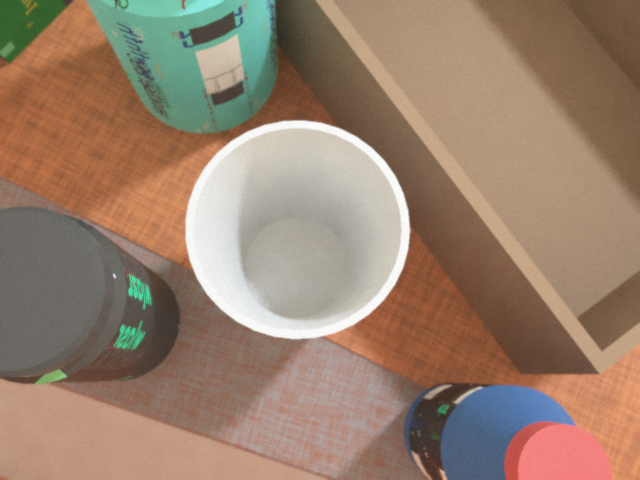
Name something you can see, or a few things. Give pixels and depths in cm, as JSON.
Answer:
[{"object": "cup", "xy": [297, 229], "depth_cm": 34.8}]

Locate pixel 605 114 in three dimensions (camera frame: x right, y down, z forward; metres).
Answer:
(0.169, -0.075, 0.373)

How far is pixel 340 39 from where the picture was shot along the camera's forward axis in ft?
0.933

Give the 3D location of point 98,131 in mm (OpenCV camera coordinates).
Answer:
(-127, -62, 359)

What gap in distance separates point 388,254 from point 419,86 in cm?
14.7

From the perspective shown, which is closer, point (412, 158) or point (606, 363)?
point (606, 363)

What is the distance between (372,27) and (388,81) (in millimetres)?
117

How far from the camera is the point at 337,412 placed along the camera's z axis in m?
0.334

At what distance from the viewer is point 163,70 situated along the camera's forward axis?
283mm

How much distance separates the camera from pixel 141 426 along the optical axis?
0.924 metres

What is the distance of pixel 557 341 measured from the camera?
0.890 ft

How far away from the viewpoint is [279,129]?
0.841ft

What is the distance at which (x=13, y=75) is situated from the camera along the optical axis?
1.195ft

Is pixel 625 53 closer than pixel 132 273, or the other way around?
pixel 132 273

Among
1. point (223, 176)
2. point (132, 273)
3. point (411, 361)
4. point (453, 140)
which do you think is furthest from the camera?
point (453, 140)

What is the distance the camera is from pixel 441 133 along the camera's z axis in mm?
365

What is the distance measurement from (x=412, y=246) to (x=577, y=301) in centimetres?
9.6

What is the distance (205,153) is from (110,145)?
54 mm
